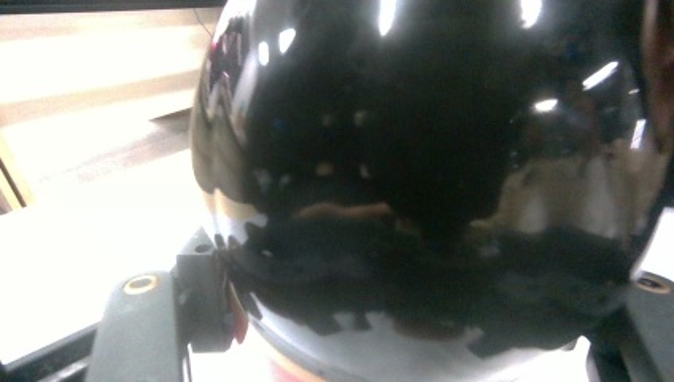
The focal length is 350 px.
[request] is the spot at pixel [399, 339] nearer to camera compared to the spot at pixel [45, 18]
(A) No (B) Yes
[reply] B
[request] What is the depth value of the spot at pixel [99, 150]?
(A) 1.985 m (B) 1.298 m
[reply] B
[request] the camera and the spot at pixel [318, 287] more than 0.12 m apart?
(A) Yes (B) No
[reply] B
